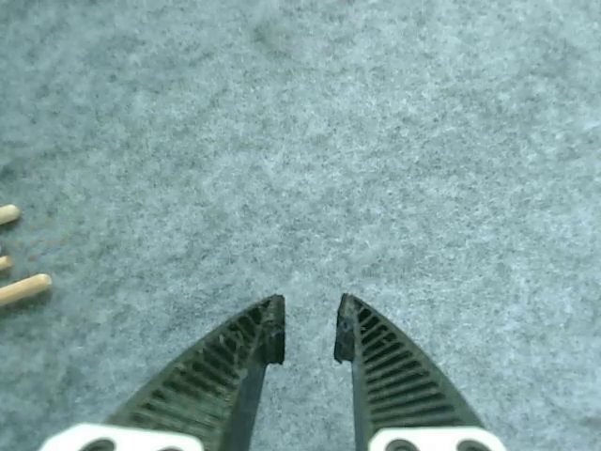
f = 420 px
Looking through the camera, point (453, 251) is about fifteen centimetres away.
As the crow flies, point (209, 190) to point (540, 382) is thirteen centimetres.
The camera sees point (495, 349) at a depth of fourteen centimetres.
